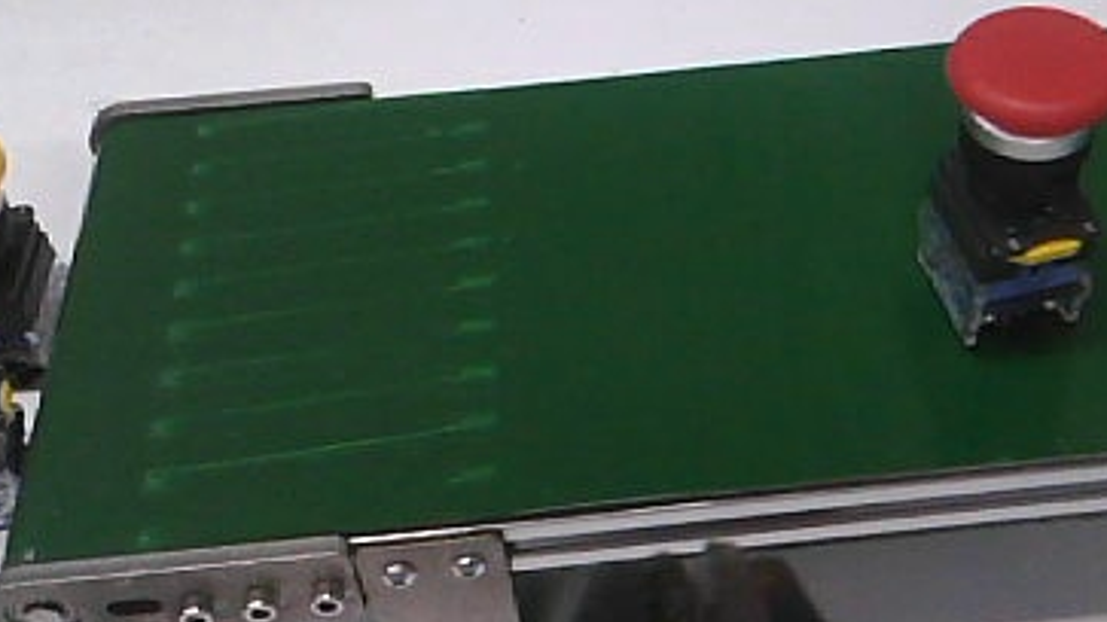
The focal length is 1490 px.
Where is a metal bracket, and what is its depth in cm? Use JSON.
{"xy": [437, 596], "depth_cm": 34.7}
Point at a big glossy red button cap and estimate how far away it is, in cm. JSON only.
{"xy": [1035, 71], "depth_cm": 31.7}
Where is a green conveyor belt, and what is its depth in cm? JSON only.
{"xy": [492, 306], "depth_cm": 37.6}
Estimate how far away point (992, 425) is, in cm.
34.6
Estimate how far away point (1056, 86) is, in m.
0.32
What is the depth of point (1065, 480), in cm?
34.0
